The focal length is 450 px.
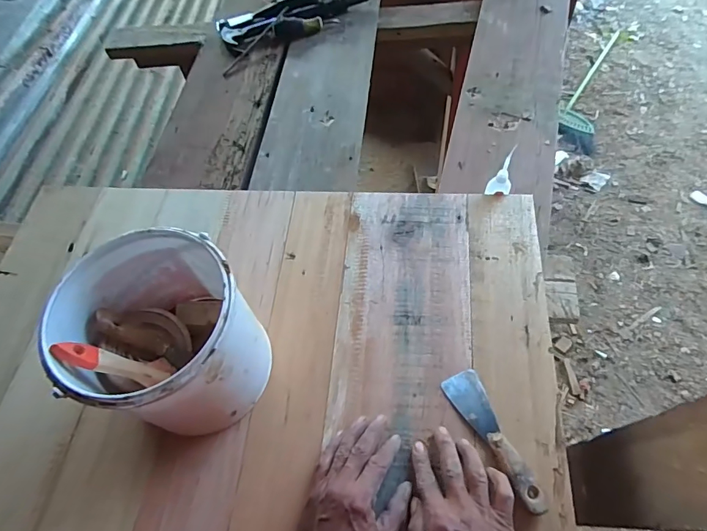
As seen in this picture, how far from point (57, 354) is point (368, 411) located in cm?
33.4

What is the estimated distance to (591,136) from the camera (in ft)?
6.128

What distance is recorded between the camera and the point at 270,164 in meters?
0.798

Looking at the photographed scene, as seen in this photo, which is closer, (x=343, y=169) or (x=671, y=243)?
(x=343, y=169)

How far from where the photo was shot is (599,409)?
1.322 m

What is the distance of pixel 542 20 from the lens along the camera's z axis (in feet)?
3.076

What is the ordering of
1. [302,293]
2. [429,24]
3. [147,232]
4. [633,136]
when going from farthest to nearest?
1. [633,136]
2. [429,24]
3. [302,293]
4. [147,232]

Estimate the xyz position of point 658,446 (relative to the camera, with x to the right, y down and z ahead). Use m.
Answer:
(0.337, 0.200, 0.491)

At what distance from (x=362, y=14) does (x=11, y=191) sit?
138.3cm

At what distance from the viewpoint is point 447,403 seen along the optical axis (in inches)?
21.43

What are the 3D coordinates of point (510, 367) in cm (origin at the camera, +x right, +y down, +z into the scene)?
(19.7, 12.8, 55.9)

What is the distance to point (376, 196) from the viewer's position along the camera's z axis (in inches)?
27.82

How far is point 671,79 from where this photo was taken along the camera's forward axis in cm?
200.7

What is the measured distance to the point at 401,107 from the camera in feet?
6.129

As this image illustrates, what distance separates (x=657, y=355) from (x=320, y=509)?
52.41 inches

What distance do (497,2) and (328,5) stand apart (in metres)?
0.373

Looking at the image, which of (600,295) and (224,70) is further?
(600,295)

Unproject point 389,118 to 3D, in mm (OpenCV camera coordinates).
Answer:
(153, -619, 1877)

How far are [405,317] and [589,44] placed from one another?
7.359 ft

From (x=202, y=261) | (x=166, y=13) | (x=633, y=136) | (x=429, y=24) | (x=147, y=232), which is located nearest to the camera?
(x=147, y=232)

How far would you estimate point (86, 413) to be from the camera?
0.557 metres

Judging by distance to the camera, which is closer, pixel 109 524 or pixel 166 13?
pixel 109 524

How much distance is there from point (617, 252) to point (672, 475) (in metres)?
1.287
